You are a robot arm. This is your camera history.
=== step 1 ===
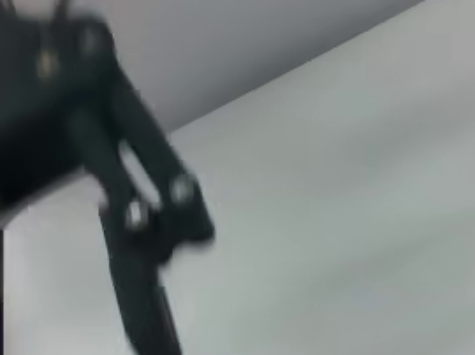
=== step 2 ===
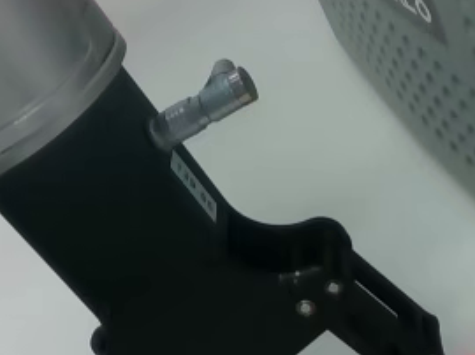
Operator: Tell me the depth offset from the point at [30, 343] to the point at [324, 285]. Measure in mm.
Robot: -180 millimetres.
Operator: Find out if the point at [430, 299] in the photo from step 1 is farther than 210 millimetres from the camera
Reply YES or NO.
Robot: YES.
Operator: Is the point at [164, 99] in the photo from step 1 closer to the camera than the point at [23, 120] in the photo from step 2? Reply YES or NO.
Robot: NO.
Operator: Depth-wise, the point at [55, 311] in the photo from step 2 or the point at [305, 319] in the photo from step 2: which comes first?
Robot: The point at [305, 319] in the photo from step 2.
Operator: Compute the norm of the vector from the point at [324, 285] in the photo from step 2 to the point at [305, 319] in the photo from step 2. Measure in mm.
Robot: 11 millimetres.
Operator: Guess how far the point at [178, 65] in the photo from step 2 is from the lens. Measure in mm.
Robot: 539 millimetres.
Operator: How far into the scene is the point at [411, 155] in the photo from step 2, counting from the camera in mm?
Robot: 422 millimetres.
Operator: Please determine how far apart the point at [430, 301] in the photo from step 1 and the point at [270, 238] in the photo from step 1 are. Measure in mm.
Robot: 132 millimetres.
